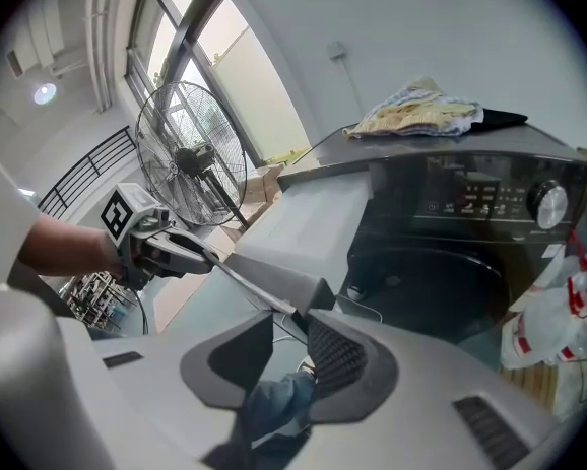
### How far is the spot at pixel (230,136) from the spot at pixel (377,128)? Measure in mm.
2050

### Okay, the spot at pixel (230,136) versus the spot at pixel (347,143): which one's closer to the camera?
spot at pixel (347,143)

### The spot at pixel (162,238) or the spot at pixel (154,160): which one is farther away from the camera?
spot at pixel (154,160)

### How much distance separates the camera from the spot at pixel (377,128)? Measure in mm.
237

